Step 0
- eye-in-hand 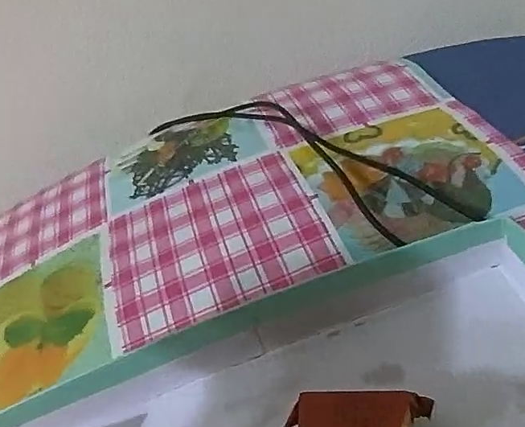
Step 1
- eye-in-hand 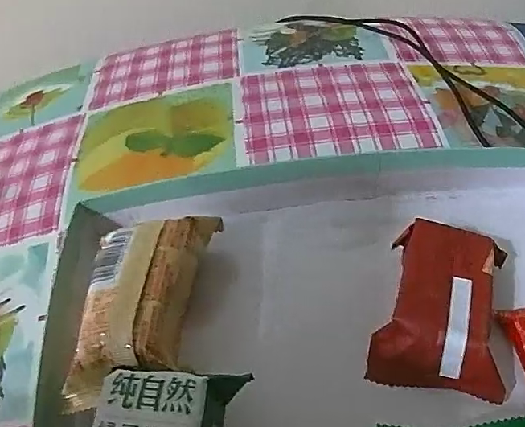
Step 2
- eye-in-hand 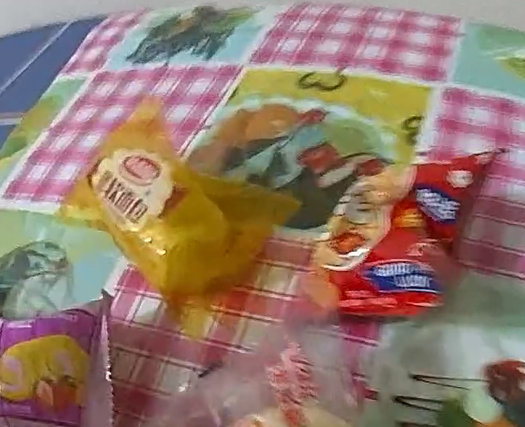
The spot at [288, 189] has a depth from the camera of 24.0 cm.
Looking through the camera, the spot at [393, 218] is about 16.3 cm away.
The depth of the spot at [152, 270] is 19.0 cm.
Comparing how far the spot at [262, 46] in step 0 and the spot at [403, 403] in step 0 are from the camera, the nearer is the spot at [403, 403] in step 0.
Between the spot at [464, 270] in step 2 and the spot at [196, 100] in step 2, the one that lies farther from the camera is the spot at [196, 100] in step 2.
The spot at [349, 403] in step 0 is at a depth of 16.2 cm.
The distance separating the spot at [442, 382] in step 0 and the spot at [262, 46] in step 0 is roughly 31.2 cm.
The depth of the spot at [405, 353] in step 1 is 19.1 cm.
